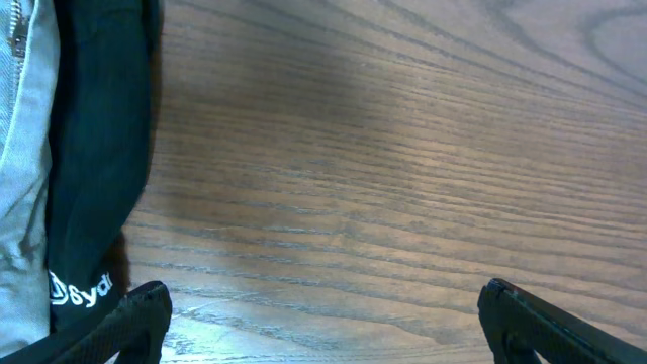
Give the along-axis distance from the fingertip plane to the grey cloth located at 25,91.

Approx. 6.9 centimetres.

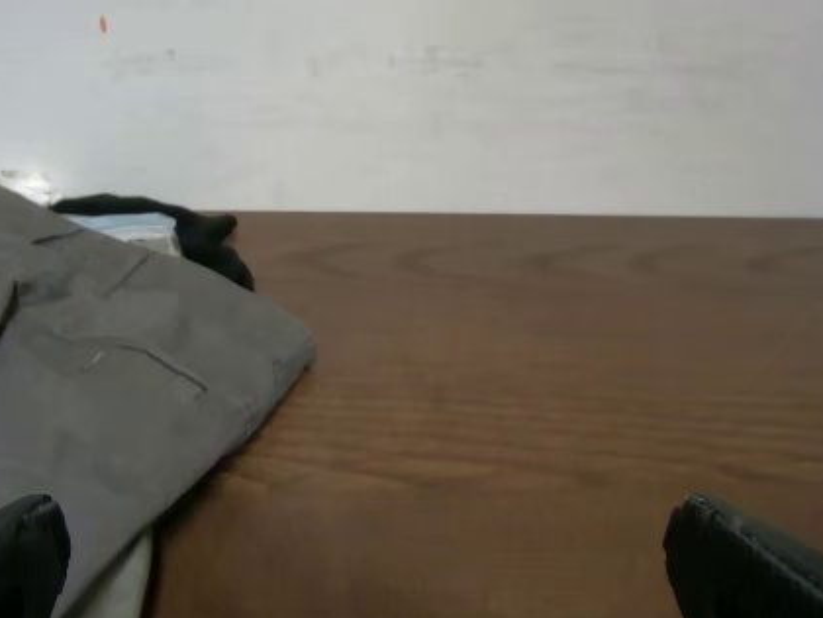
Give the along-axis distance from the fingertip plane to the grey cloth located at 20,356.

Approx. 22.5 centimetres.

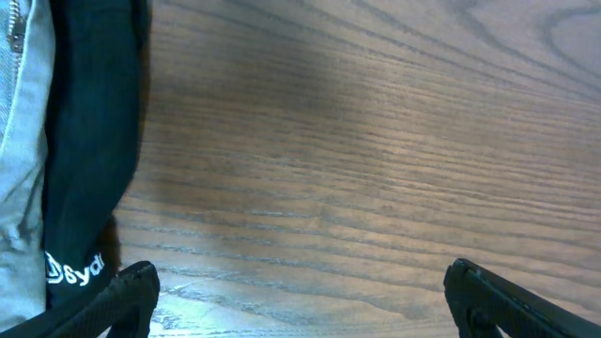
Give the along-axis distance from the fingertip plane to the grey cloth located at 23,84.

Approx. 6.9 centimetres.

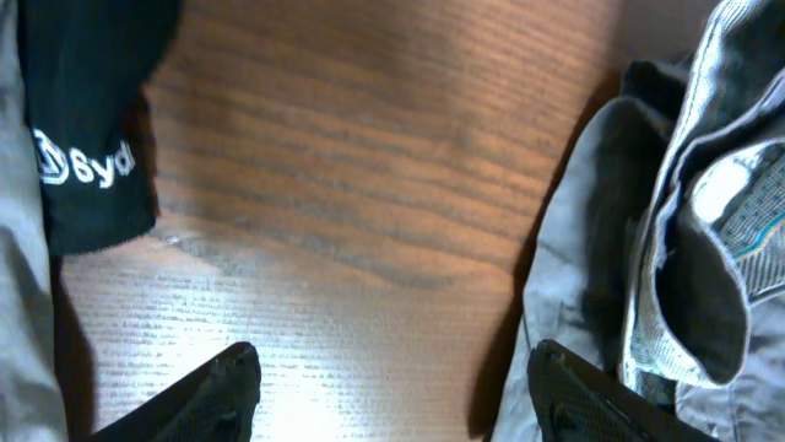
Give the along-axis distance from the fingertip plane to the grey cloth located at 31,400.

Approx. 1.6 centimetres.

